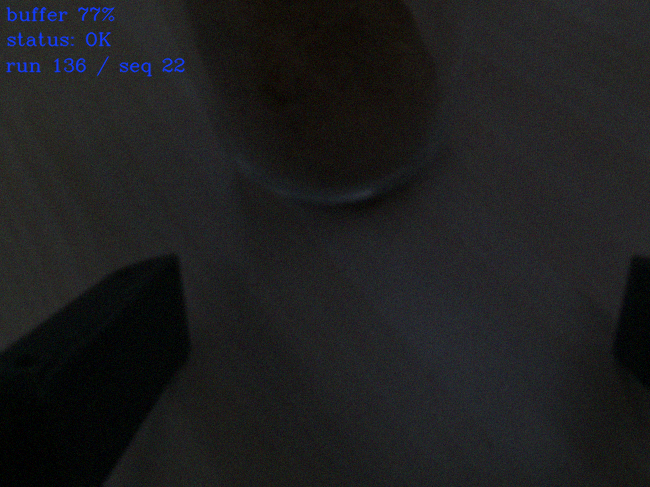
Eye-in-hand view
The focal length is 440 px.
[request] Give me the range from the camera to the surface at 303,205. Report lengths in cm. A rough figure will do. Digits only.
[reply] 15
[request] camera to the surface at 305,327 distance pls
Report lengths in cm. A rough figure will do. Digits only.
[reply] 13
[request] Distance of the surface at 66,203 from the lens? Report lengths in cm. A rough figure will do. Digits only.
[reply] 16
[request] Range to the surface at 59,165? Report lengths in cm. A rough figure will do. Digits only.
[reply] 17
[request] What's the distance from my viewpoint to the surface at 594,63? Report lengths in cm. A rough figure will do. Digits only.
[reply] 17
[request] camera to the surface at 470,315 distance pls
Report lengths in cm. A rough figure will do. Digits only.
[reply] 13
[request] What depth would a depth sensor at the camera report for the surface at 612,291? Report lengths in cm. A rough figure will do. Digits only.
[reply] 13
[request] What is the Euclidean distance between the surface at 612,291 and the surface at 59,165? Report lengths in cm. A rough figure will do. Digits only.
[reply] 20
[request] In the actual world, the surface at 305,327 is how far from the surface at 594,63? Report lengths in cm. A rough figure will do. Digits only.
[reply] 16
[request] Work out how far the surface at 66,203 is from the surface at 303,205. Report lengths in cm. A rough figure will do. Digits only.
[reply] 8
